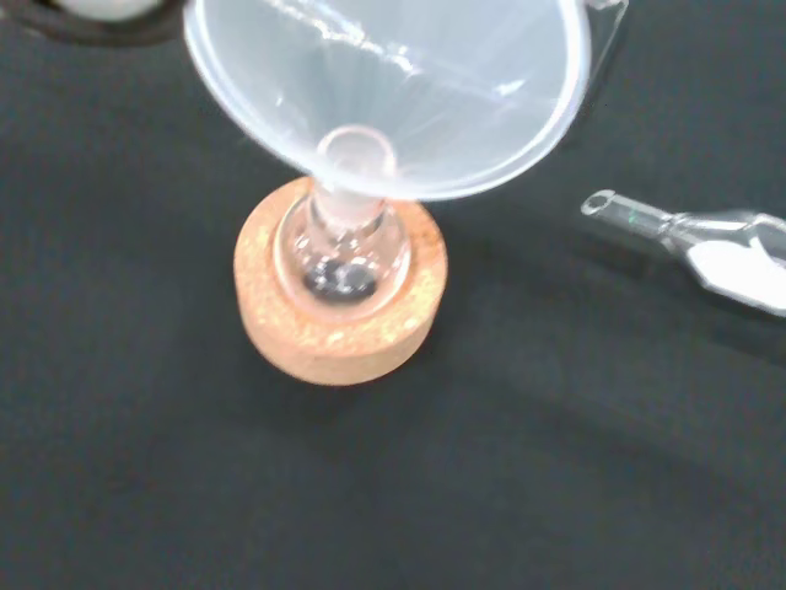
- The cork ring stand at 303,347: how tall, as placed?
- It's 3.1 centimeters tall.
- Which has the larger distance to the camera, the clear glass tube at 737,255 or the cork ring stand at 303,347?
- The clear glass tube, I'd say.
